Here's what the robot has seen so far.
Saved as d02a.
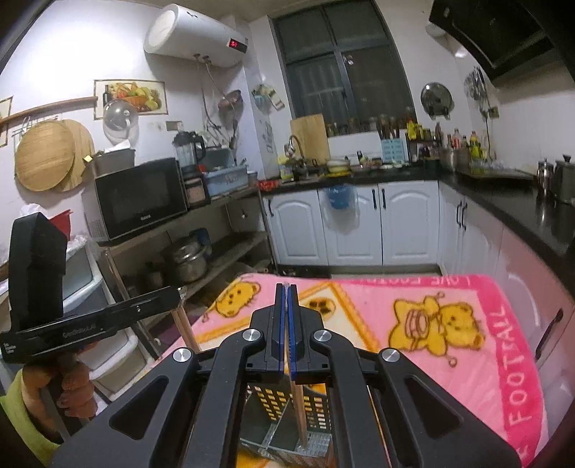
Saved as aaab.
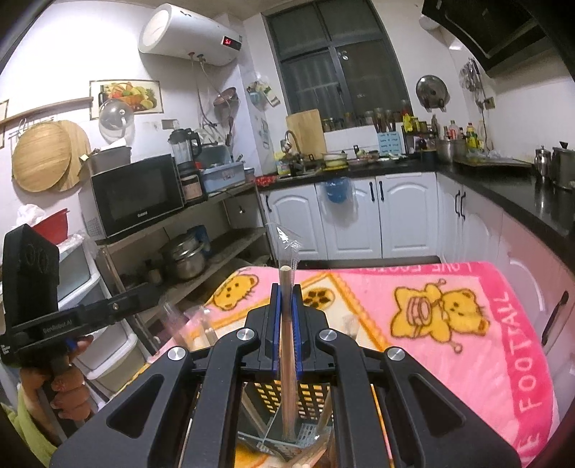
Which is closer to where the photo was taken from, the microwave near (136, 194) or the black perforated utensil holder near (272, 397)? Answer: It's the black perforated utensil holder.
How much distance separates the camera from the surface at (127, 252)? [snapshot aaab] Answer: 1.03 m.
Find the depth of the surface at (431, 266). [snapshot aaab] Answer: The surface at (431, 266) sits about 0.48 m away.
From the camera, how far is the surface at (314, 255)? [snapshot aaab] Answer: Roughly 1.68 m from the viewpoint.
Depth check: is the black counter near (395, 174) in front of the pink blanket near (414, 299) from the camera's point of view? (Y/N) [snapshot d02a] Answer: N
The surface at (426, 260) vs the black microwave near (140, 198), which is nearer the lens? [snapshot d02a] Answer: The black microwave near (140, 198), by the look of it.
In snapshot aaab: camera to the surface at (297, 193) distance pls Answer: Roughly 1.52 m from the viewpoint.
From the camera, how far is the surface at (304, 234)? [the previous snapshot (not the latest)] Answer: Estimated at 1.63 m.
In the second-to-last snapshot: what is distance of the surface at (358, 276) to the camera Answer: I'd say 1.55 m.
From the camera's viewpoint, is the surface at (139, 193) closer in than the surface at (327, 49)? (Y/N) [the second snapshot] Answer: Y
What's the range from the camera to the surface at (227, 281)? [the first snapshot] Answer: About 1.34 m.
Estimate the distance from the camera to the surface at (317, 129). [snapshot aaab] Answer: Looks like 1.77 m.
